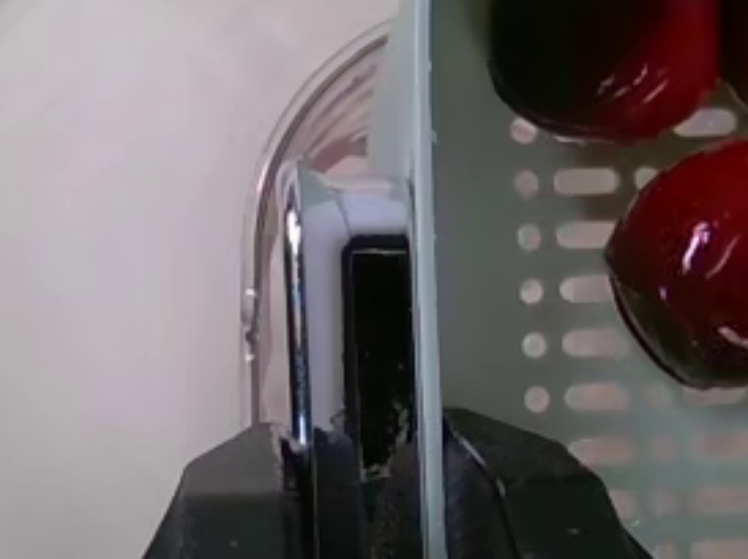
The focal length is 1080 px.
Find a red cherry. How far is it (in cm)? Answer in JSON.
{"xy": [604, 4], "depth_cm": 12.1}
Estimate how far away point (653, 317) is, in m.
0.13
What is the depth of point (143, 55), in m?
0.23
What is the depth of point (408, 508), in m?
0.09
